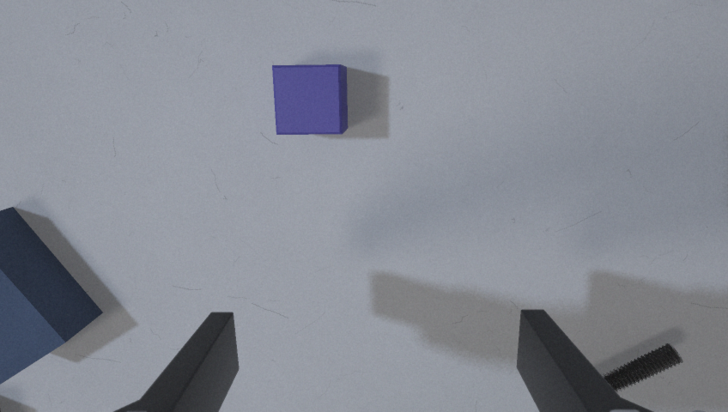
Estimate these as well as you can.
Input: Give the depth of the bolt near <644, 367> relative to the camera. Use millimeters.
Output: 203 millimeters
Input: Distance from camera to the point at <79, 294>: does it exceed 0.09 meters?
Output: yes
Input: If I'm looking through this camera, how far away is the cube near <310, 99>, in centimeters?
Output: 16.9 centimeters
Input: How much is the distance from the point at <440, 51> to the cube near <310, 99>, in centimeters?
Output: 6.0 centimeters
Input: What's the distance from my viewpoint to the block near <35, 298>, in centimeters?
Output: 20.0 centimeters
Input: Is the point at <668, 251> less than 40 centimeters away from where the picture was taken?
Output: yes
